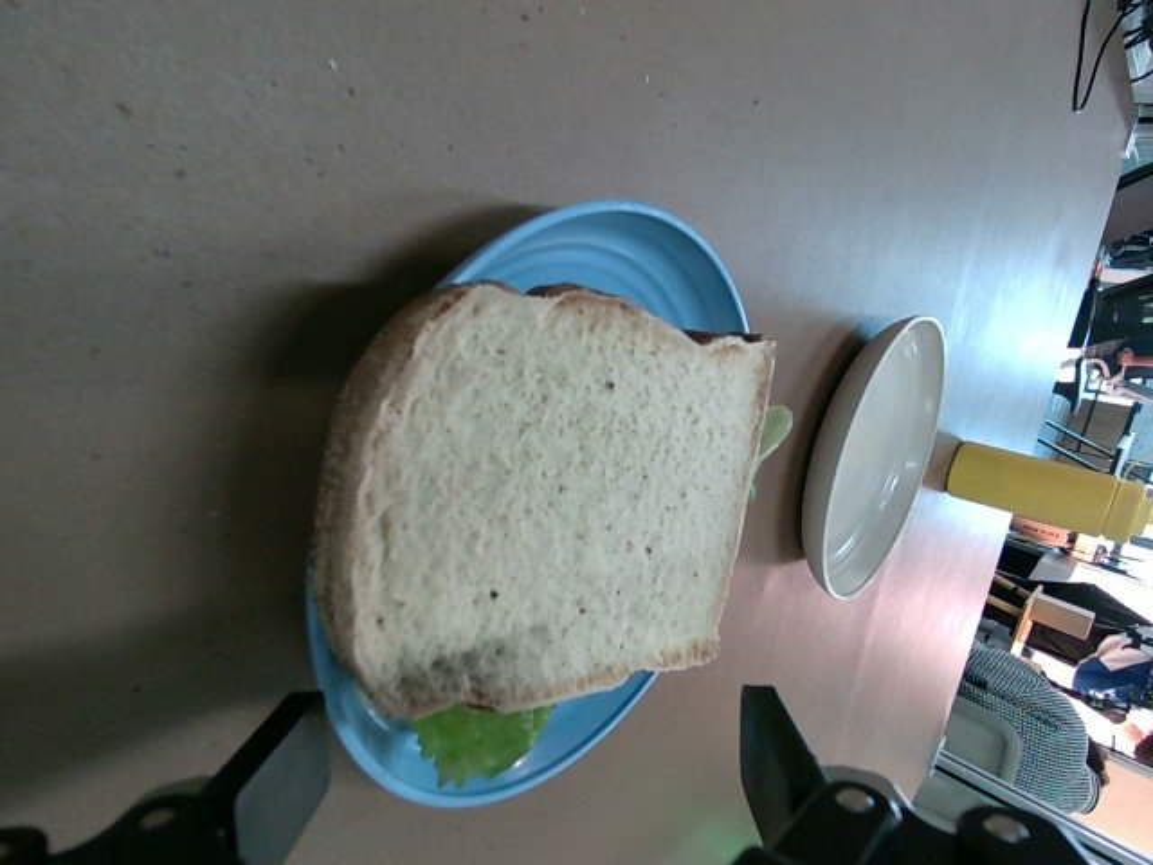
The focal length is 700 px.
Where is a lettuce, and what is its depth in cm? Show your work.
Location: (478, 739)
Edge pixels: (426, 758), (547, 718)
Size in the image = √((547 − 426)² + (758 − 718)²) = 127 px
True size ≈ 3.5 cm
Distance = focal length × true size ÷ size in the image = 700 × 3.5 ÷ 127 = 19.3 cm
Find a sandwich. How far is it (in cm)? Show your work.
Location: (541, 505)
Edge pixels: (488, 708), (575, 286)
Size in the image = √((575 − 488)² + (708 − 286)²) = 431 px
True size ≈ 10.3 cm
Distance = focal length × true size ÷ size in the image = 700 × 10.3 ÷ 431 = 16.7 cm
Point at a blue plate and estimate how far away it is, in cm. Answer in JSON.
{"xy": [613, 244], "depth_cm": 22.0}
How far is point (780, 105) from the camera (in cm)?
30.2
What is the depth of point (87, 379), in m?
0.138
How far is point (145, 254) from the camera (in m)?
0.140
